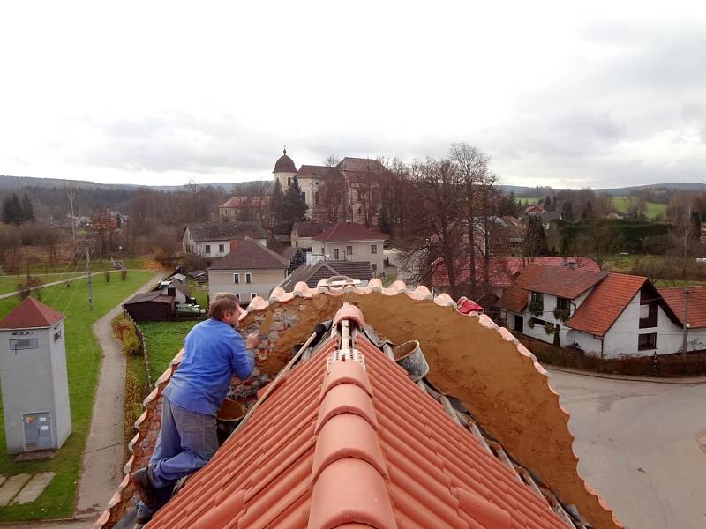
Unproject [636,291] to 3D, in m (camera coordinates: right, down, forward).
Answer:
(13.98, 1.33, 24.30)

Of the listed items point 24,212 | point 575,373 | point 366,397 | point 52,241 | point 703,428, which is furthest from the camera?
point 24,212

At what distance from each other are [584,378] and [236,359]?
22805mm

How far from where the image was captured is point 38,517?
12.6m

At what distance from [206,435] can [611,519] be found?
5111 millimetres

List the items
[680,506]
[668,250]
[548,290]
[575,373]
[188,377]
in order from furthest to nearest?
1. [668,250]
2. [548,290]
3. [575,373]
4. [680,506]
5. [188,377]

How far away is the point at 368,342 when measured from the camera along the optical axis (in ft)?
13.7

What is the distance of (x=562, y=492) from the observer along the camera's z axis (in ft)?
19.6

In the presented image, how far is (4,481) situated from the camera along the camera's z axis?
14406mm

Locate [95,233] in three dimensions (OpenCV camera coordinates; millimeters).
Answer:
(-34715, -4228, 66562)

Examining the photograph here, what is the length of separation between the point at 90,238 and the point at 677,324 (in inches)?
2521

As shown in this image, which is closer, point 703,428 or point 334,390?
point 334,390

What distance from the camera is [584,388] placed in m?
21.9

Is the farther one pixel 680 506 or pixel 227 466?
pixel 680 506

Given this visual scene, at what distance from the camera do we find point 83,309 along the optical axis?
38250mm

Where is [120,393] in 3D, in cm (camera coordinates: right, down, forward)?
(-1006, 559, 2134)

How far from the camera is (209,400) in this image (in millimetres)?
4055

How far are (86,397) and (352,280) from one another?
19.1 m

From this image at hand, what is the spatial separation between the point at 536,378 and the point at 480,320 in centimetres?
96

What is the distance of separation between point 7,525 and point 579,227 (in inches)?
2174

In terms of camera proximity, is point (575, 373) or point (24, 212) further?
point (24, 212)

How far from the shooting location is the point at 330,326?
4.72m

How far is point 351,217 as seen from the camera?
230 ft
